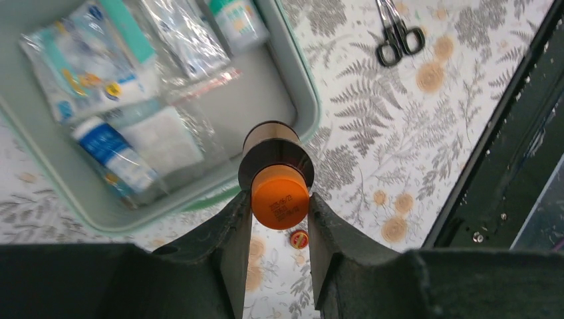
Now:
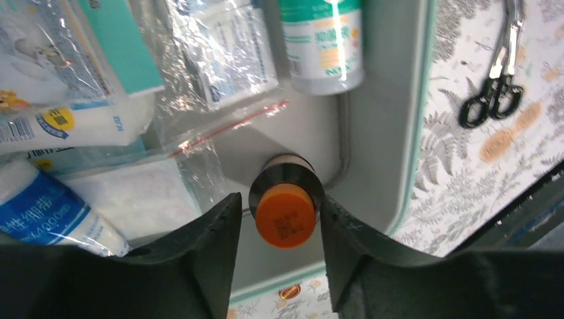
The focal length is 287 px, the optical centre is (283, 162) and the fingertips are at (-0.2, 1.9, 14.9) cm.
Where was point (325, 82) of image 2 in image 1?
[243, 39]
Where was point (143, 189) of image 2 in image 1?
[161, 134]
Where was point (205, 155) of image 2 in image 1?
[195, 107]
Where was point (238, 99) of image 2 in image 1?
[206, 69]
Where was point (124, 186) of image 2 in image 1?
[150, 132]
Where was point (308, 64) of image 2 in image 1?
[230, 32]
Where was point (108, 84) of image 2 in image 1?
[132, 62]
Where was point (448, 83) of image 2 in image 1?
[355, 38]
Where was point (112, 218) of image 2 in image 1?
[148, 159]
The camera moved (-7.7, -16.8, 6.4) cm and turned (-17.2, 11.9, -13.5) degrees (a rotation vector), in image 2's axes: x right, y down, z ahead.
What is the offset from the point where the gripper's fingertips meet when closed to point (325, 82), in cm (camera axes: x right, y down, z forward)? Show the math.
In image 1: (243, 39)
Lens distortion: small
Corrected for the turn = (243, 39) rotated by (17.2, -11.9, 13.5) degrees = (214, -108)
Parallax in y = -108 - 82 = -190 px
Pixels from centre = -108 - 162 = -270 px
Depth = (focal length · move down - pixels from centre · move ahead) / parallax = (287 · (-16.8) - (-270) · 6.4) / (-190) = (-4821.6 - (-1728)) / (-190) = -3093.6 / (-190) = 16.3 cm
Right of the camera = (x - centre x) · depth / focal length = (325 - 283) · 16.3 / 287 = 2.4 cm
Down from the camera = (y - centre y) · depth / focal length = (82 - 162) · 16.3 / 287 = -4.5 cm
Offset = (right, down, depth) - fingertips = (2.4, -4.5, 16.3) - (-0.2, 1.9, 14.9) = (2.6, -6.4, 1.4) cm
If I closed now, would that point be between the fingertips? no
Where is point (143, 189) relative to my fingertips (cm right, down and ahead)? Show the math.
In image 1: (161, 134)
Lens distortion: small
Corrected for the turn = (161, 134) rotated by (17.2, -11.9, 13.5) degrees = (89, -12)
Parallax in y = -12 - 189 = -201 px
Pixels from centre = -12 - 162 = -174 px
Depth = (focal length · move down - pixels from centre · move ahead) / parallax = (287 · (-16.8) - (-174) · 6.4) / (-201) = (-4821.6 - (-1113.6)) / (-201) = -3708 / (-201) = 18.4 cm
Right of the camera = (x - centre x) · depth / focal length = (143 - 283) · 18.4 / 287 = -9.0 cm
Down from the camera = (y - centre y) · depth / focal length = (189 - 162) · 18.4 / 287 = 1.7 cm
Offset = (right, down, depth) - fingertips = (-9.0, 1.7, 18.4) - (-0.2, 1.9, 14.9) = (-8.8, -0.2, 3.5) cm
If I closed now, would that point be between the fingertips? no
